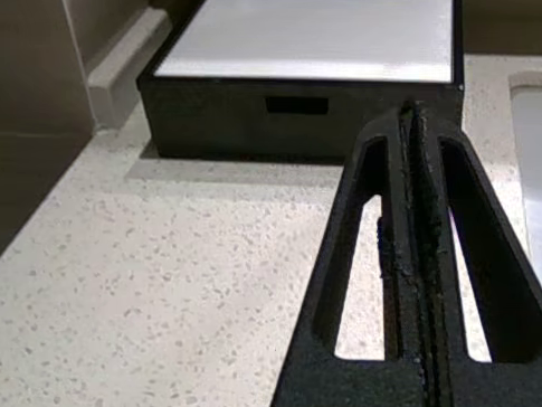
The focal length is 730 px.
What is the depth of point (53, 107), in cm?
54.0
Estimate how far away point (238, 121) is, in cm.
48.6
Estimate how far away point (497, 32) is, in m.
0.664
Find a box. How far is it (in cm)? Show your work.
Position in the image: (289, 60)
Edges: (149, 63), (462, 53)
Span in pixels = √((462 − 149)² + (63 − 53)²) = 313 px
Physical span ≈ 21.1 cm
Distance from the camera = focal length × physical span / span in pixels = 730 × 21.1 / 313 = 49.2 cm
